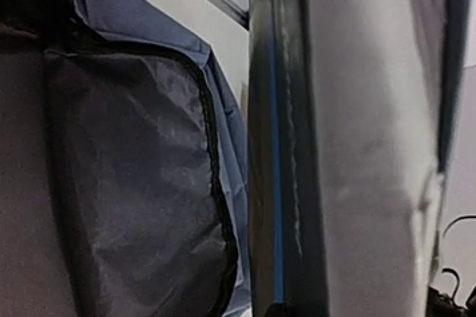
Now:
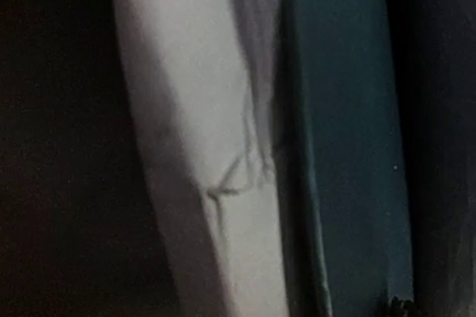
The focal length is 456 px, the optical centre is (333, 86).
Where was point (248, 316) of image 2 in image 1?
moved
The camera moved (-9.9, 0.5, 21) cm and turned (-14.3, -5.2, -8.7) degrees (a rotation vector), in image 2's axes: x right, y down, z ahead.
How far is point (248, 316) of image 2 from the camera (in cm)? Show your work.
Same point in image 1: it moved, so can't triangulate
Depth by eye ~ 5.1 cm
